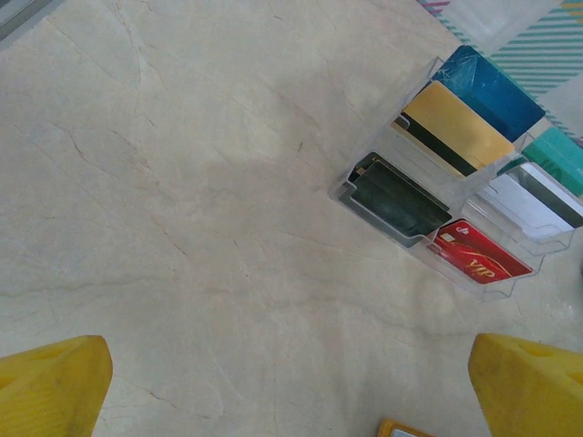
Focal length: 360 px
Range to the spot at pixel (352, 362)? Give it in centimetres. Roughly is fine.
Looks like 30 centimetres.

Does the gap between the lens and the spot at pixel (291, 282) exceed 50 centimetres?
No.

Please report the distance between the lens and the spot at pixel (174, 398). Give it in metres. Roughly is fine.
Roughly 0.25 metres.

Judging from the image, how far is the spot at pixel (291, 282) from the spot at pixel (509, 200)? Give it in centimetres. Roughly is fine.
approx 21 centimetres

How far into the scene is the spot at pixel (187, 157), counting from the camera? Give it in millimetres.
The depth is 292 millimetres.

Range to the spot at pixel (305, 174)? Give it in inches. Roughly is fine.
Close to 13 inches.

